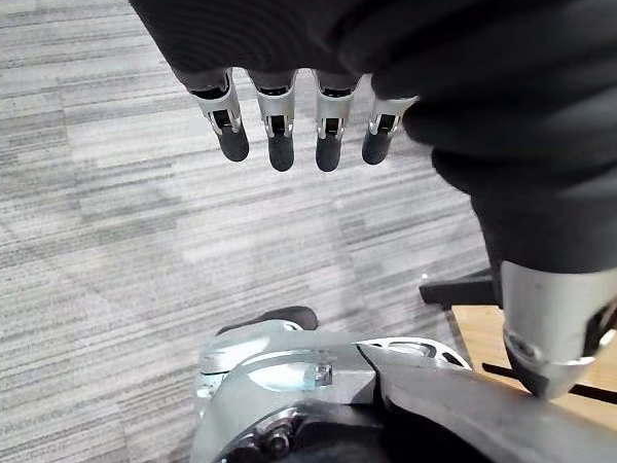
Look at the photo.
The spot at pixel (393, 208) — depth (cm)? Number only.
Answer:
69.3
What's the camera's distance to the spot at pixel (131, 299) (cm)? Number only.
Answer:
53.4
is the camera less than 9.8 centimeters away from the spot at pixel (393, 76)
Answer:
Yes.
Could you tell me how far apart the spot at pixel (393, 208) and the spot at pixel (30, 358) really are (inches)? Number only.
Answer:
27.7
